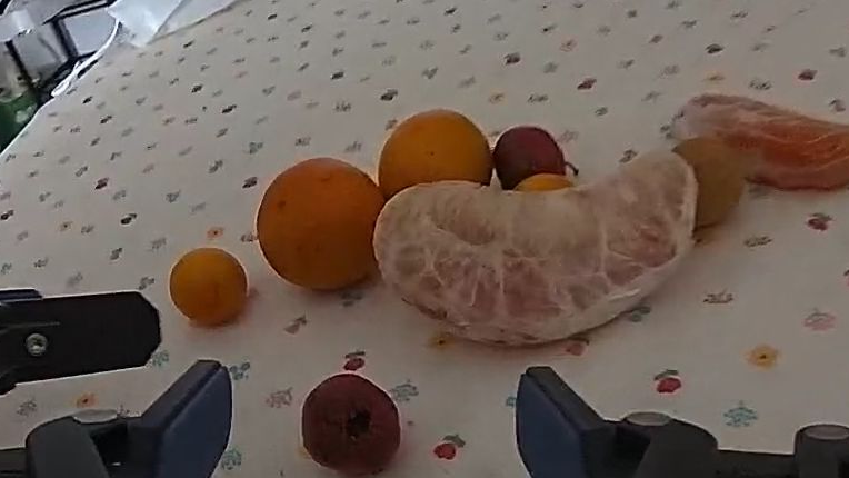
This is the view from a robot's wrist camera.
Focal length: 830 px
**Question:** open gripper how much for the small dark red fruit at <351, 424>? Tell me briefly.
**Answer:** Close to 2.4 cm.

